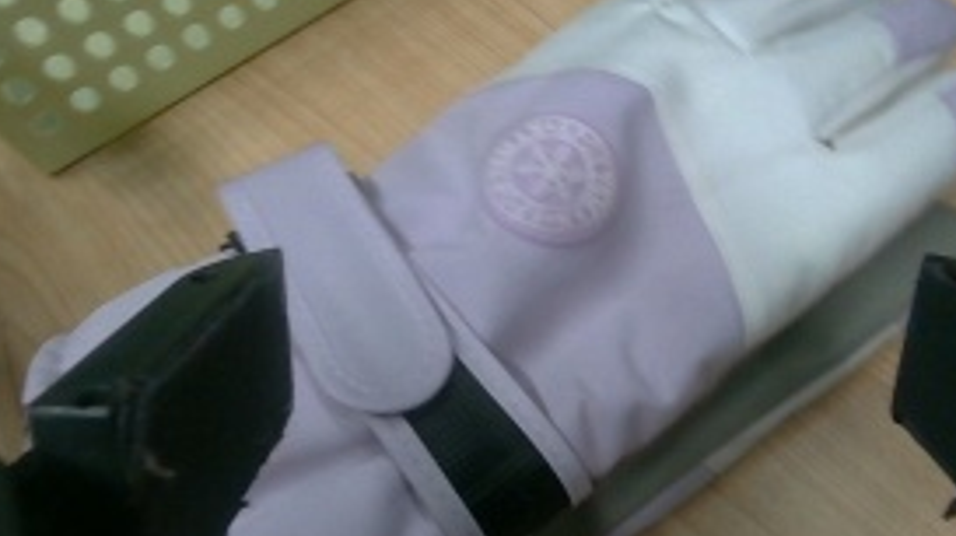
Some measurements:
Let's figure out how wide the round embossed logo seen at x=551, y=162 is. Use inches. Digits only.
1.1
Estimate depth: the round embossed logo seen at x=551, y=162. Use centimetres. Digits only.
15.7
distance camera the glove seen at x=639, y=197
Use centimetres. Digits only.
15.8
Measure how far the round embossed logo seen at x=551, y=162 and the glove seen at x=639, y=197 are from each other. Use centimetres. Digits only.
2.0
